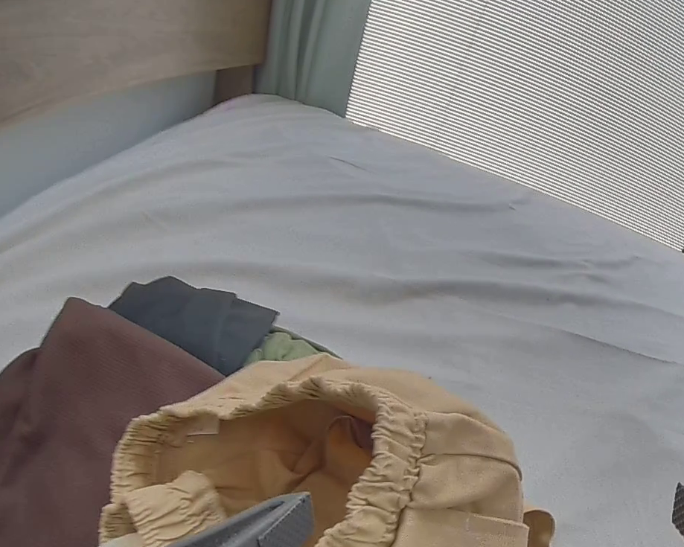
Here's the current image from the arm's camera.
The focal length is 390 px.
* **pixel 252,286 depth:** 0.426 m.
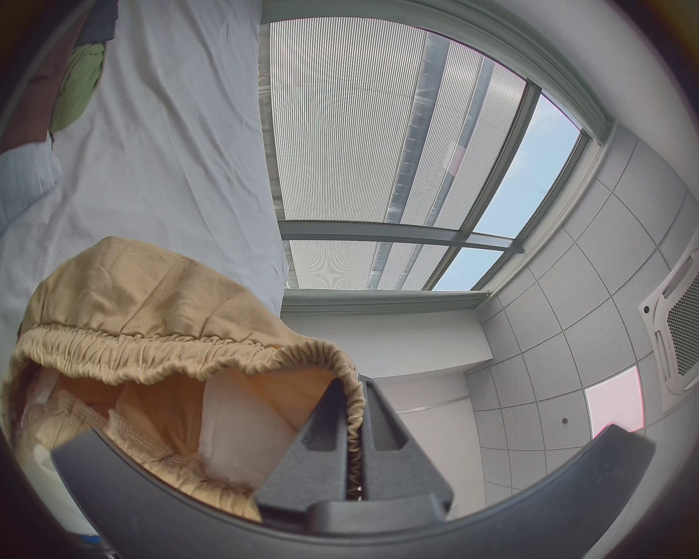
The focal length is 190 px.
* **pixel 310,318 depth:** 2.199 m.
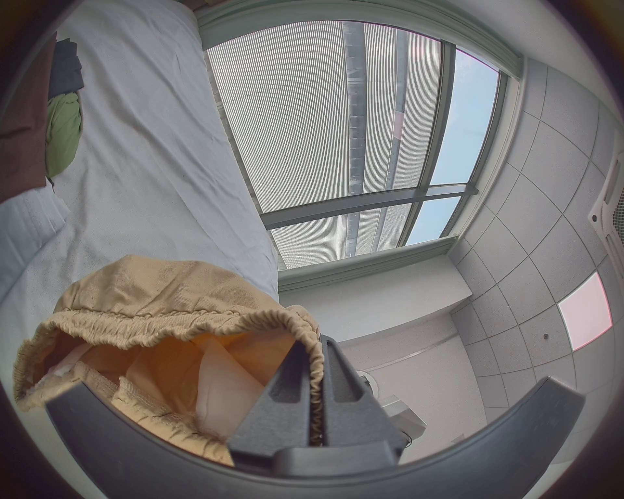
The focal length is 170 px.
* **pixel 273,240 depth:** 1.656 m.
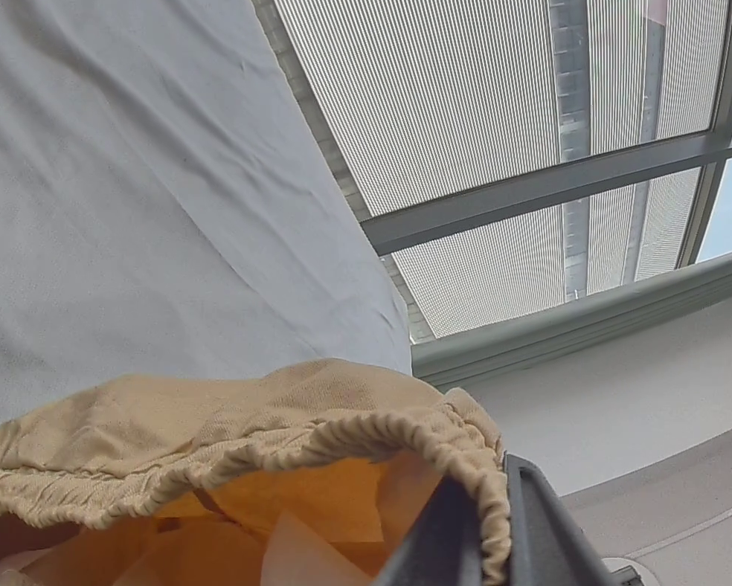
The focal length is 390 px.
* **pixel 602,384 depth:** 1.881 m.
